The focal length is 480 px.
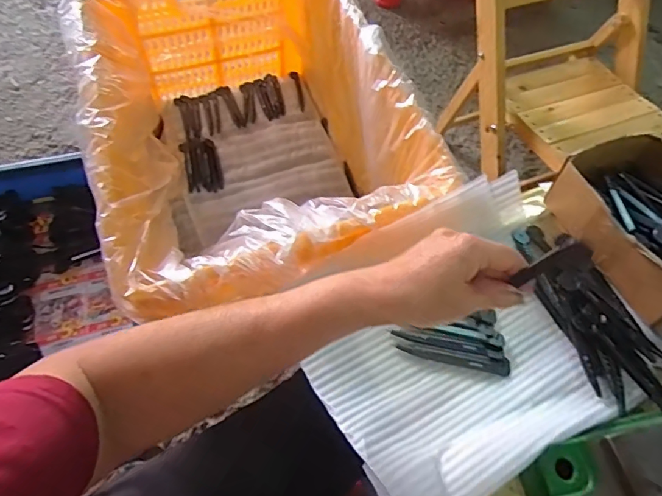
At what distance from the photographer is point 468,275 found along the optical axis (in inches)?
12.95

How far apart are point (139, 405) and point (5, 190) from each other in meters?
0.577

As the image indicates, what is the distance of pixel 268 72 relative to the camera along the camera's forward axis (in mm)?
851

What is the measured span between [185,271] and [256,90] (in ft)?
1.660

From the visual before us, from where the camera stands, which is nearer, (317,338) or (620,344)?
(317,338)

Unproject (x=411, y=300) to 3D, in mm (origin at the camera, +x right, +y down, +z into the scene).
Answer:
(53, 33, 324)

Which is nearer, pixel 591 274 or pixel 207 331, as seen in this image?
pixel 207 331

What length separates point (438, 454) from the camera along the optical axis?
1.233 feet

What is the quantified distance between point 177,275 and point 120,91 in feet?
0.819

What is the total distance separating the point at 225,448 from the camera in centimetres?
46.5

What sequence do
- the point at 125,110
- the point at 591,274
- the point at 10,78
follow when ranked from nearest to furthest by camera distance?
the point at 591,274 < the point at 125,110 < the point at 10,78

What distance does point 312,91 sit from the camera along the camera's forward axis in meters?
0.836

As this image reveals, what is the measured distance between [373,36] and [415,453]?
1.497ft

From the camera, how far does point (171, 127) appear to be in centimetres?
78.5

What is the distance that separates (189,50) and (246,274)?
488 mm

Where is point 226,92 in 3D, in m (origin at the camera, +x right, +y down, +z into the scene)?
(-0.186, -0.278, 0.824)

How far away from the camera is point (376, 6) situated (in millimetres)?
1472

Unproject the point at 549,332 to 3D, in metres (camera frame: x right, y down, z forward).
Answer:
(0.199, 0.075, 0.452)

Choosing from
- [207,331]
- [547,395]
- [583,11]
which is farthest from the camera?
[583,11]

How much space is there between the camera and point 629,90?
0.972 m

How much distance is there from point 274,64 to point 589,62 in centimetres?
70.9

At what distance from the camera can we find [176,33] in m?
0.714

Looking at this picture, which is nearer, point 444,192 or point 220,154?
point 444,192
